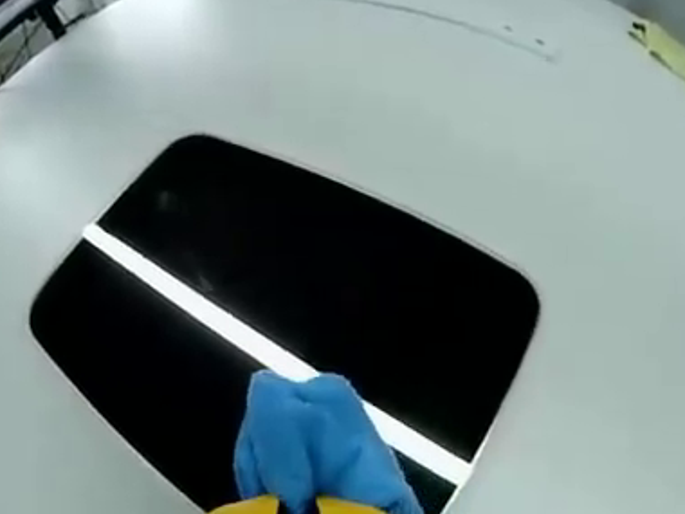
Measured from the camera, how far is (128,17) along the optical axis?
0.437m

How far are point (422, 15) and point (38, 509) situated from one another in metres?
0.499

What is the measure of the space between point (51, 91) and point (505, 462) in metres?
0.541

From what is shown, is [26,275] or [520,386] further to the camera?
[26,275]

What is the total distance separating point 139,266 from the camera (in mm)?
173

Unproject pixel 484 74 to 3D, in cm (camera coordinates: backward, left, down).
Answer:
(-26.8, -11.7, -15.0)

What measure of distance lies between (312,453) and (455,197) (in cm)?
14.7

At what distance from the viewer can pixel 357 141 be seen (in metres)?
0.220

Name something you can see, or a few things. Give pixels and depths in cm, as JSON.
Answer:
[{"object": "blue cloth", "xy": [303, 442], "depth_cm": 10.3}]

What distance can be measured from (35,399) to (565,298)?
0.898 feet

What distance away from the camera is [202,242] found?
178mm

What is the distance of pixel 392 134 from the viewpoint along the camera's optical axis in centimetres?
22.3

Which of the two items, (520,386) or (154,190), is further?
(154,190)

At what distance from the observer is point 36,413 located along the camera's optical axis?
133 mm

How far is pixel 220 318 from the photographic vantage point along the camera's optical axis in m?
0.156

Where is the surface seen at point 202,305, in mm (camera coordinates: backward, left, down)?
(-160, 62, 21)

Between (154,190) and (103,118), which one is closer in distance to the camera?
(154,190)

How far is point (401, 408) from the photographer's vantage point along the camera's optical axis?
0.135 m
